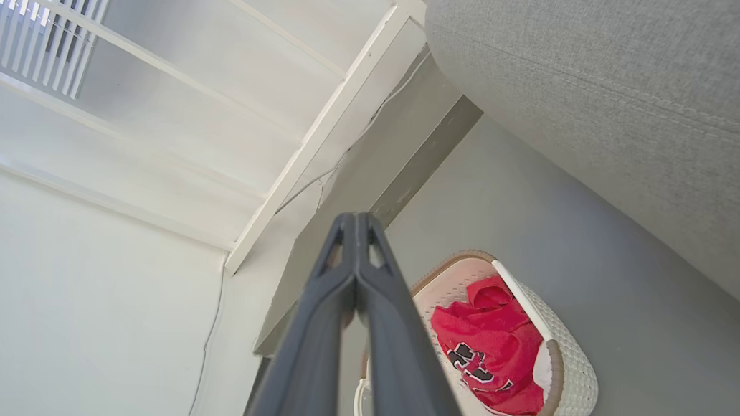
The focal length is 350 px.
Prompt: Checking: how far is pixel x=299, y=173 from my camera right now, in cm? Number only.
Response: 89.5

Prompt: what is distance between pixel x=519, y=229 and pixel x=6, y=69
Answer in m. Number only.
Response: 1.105

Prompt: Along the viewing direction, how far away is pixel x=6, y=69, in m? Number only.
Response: 0.679

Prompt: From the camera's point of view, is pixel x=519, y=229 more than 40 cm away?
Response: Yes.

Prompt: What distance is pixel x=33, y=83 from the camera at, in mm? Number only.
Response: 716

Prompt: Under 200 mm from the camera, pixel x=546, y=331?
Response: No.

